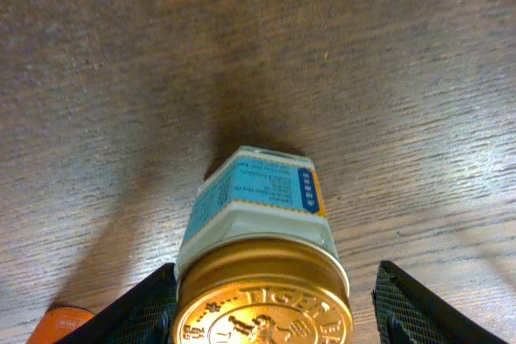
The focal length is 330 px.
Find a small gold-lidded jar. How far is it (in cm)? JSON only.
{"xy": [263, 290], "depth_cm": 6.1}
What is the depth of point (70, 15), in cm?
8.6
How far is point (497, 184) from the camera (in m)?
0.115
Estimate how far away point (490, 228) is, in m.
0.125
